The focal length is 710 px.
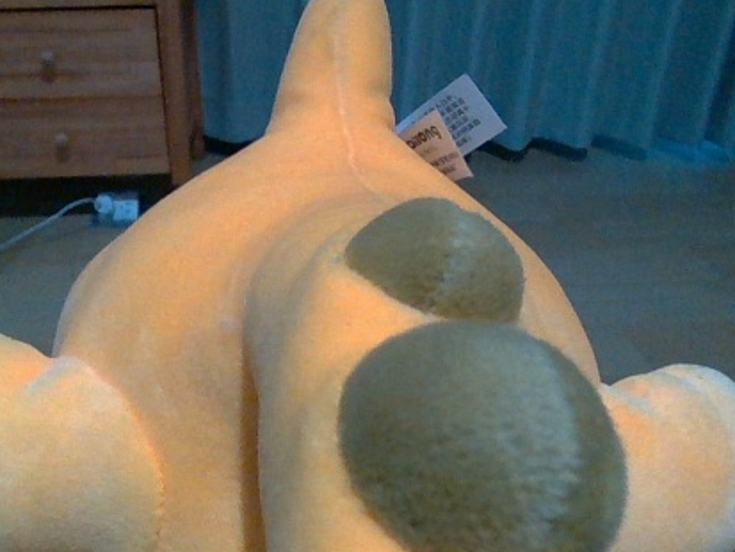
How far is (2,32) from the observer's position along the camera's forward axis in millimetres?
1161

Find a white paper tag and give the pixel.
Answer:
[456, 127]

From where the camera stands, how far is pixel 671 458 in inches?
5.52

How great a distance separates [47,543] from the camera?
0.371 ft

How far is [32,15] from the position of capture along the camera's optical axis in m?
1.16

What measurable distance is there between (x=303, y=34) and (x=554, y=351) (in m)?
0.18

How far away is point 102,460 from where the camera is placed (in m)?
0.12

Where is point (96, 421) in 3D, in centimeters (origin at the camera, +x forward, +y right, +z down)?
(11.7, -4.7, 2.5)

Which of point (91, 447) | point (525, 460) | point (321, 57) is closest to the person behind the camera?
point (525, 460)

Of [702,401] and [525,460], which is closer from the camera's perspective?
[525,460]

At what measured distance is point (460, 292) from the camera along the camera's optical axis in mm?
71

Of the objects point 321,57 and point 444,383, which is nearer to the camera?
point 444,383

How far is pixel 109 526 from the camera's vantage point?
11.5 centimetres

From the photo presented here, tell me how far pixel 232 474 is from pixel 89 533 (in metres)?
0.03

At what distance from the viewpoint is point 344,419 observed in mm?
64

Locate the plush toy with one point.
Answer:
[274, 332]

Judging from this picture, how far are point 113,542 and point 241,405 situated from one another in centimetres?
3.4

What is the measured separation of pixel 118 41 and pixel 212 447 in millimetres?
1239

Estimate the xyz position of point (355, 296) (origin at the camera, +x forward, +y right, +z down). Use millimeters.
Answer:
(73, -1, 2)
